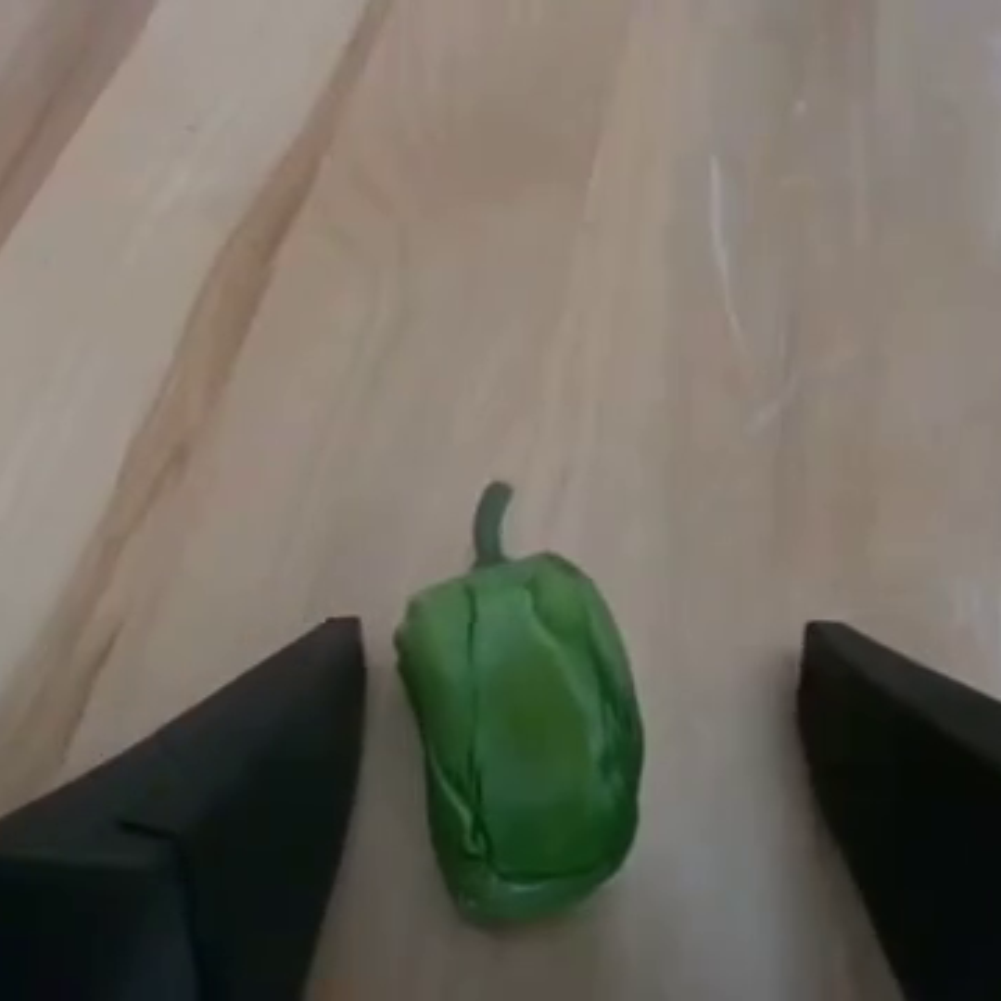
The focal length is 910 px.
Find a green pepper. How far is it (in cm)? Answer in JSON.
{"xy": [524, 729], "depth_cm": 8.5}
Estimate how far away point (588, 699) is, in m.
0.086
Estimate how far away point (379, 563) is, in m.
0.117
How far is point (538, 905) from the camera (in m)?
0.086
